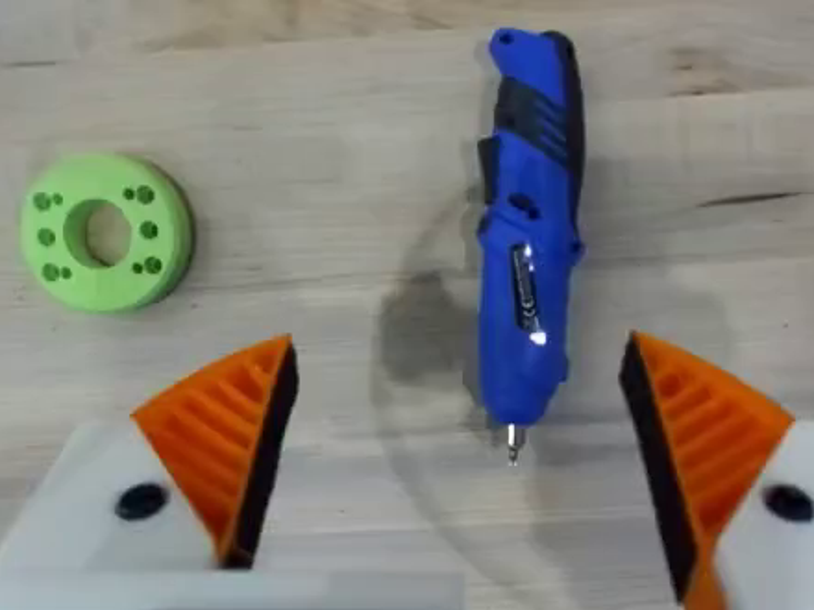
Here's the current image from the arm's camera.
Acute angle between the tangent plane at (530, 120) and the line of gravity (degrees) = 83 deg
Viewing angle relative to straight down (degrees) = 7 deg
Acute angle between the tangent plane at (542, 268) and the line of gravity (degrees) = 70 deg
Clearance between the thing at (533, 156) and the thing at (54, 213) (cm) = 15.9 centimeters
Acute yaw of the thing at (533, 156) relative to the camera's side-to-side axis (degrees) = 89 deg
